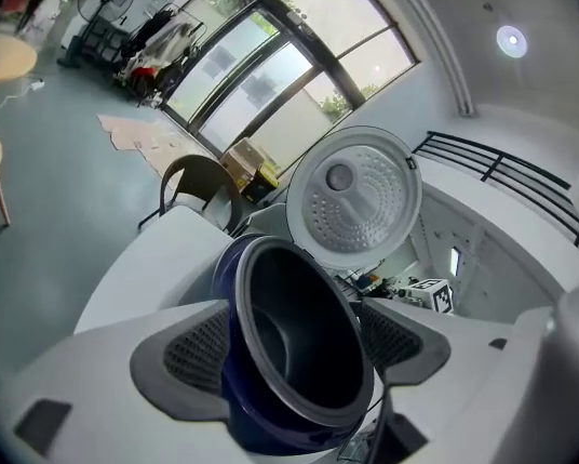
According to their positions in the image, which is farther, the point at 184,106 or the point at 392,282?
the point at 392,282

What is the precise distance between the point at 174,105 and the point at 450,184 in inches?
208.96

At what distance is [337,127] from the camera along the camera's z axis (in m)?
2.958

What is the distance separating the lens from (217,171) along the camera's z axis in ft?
3.463

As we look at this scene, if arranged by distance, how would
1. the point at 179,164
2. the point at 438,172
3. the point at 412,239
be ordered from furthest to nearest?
the point at 412,239 > the point at 438,172 > the point at 179,164

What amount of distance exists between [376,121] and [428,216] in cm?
295.6

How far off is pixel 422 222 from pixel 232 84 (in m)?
6.240

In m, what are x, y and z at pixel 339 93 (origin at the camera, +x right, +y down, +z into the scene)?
(1.033, -2.913, 2.707)

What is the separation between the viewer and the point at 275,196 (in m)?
3.325

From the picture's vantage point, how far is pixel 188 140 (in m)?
2.637

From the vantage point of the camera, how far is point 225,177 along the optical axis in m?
1.109

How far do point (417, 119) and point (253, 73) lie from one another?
12.462 ft

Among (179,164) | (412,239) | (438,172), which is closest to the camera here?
(179,164)

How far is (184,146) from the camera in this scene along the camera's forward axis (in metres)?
2.369

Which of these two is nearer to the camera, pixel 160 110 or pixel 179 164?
pixel 179 164

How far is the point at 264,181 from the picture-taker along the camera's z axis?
288.8cm

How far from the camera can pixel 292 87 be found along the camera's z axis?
2.573m

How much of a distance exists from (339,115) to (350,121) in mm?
356

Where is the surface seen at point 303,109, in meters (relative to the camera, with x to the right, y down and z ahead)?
(0.254, -2.502, 2.862)

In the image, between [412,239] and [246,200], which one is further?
[412,239]

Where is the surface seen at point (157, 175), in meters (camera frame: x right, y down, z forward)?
(-1.487, -0.603, 1.511)

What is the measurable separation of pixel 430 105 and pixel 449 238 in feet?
11.114

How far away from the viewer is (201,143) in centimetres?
296.1
